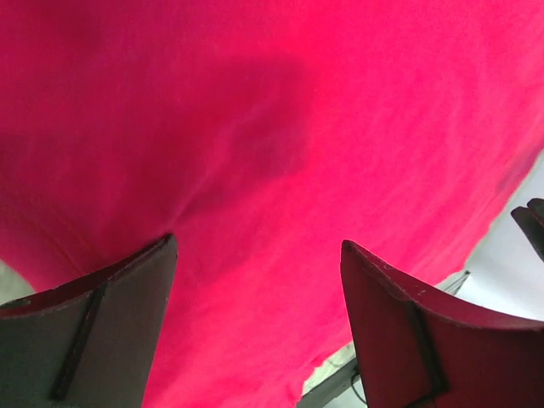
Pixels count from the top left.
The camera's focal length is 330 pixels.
(1) Which has more distance from the camera: point <529, 269> or point <80, 377>?
Solution: Point <529, 269>
(2) How far are point <132, 19> and point <133, 164> from each other? In m, please.
Solution: About 0.047 m
(3) Please report the distance between the lens and point <132, 19>. In m, please.
Solution: About 0.094 m
